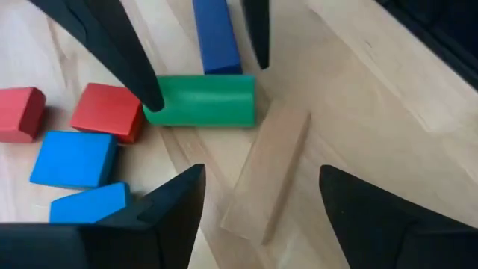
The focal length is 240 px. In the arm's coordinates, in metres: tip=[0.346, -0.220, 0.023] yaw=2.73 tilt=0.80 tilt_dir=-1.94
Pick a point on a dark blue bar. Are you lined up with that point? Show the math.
Dark blue bar: at (215, 36)
Spot straight below the gripper: (262, 191)
Offset right in the image ≈ -0.027 m
Offset up in the image ≈ 0.097 m
Image right, in the arm's axes = (cos(yaw), sin(yaw)) = (cos(2.73), sin(2.73)) = (-0.916, 0.400)
Image up, in the arm's axes = (-sin(yaw), cos(yaw)) = (-0.400, -0.916)
Move = offset right · image right + offset up · image up = -0.027 · (-0.916, 0.400) + 0.097 · (-0.400, -0.916) = (-0.014, -0.100) m
Goal = tip + move = (0.346, -0.220) + (-0.014, -0.100) = (0.332, -0.320) m
Length of the move = √((-0.014)² + (-0.100)²) = 0.101 m
Lined up (within 0.02 m)? 0.101 ≥ 0.02, so no
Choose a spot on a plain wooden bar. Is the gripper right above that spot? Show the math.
Plain wooden bar: at (267, 174)
Spot straight below the gripper: (262, 191)
Offset right in the image ≈ 0.003 m
Offset up in the image ≈ 0.009 m
Image right, in the arm's axes = (cos(yaw), sin(yaw)) = (cos(2.73), sin(2.73)) = (-0.916, 0.400)
Image up, in the arm's axes = (-sin(yaw), cos(yaw)) = (-0.400, -0.916)
Move = offset right · image right + offset up · image up = 0.003 · (-0.916, 0.400) + 0.009 · (-0.400, -0.916) = (-0.006, -0.007) m
Goal = tip + move = (0.346, -0.220) + (-0.006, -0.007) = (0.340, -0.227) m
Length of the move = √((-0.006)² + (-0.007)²) = 0.009 m
Lined up (within 0.02 m)? 0.009 < 0.02, so yes
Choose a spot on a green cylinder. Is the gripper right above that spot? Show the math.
Green cylinder: at (199, 101)
Spot straight below the gripper: (262, 191)
Offset right in the image ≈ -0.032 m
Offset up in the image ≈ 0.044 m
Image right, in the arm's axes = (cos(yaw), sin(yaw)) = (cos(2.73), sin(2.73)) = (-0.916, 0.400)
Image up, in the arm's axes = (-sin(yaw), cos(yaw)) = (-0.400, -0.916)
Move = offset right · image right + offset up · image up = -0.032 · (-0.916, 0.400) + 0.044 · (-0.400, -0.916) = (0.012, -0.053) m
Goal = tip + move = (0.346, -0.220) + (0.012, -0.053) = (0.358, -0.273) m
Length of the move = √(0.012² + (-0.053)²) = 0.054 m
Lined up (within 0.02 m)? 0.054 ≥ 0.02, so no
